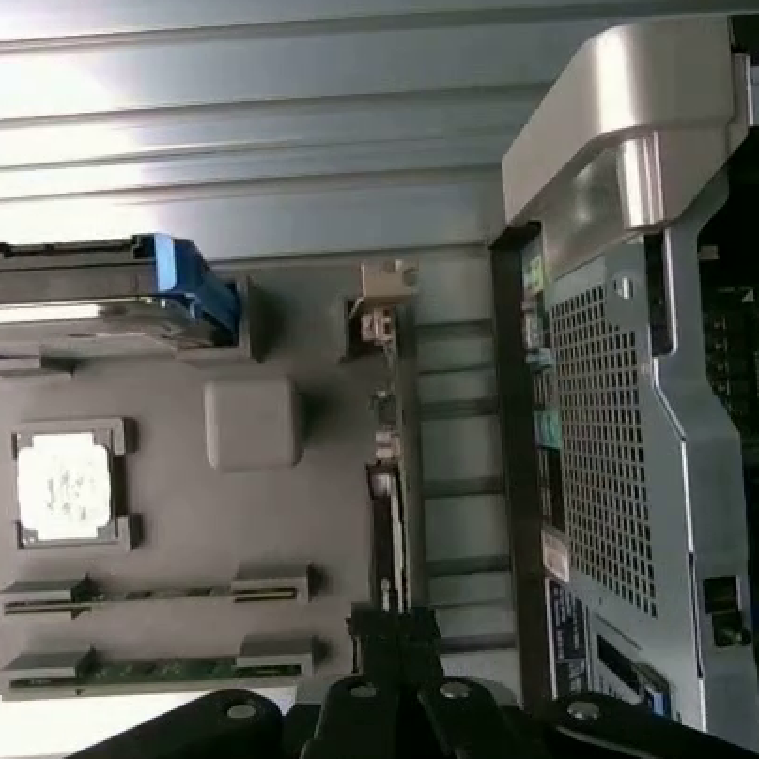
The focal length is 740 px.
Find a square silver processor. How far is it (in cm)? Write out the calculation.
Pixel: (70, 461)
Endpoints: (70, 421), (75, 545)
Size in pixels = √((75 - 70)² + (545 - 421)²) = 124 px
Actual size ≈ 5.9 cm
Depth = focal length · actual size / size in pixels = 740 · 5.9 / 124 = 35.2 cm
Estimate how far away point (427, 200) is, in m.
0.376
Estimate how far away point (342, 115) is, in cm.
37.6
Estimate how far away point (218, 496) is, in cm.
36.3
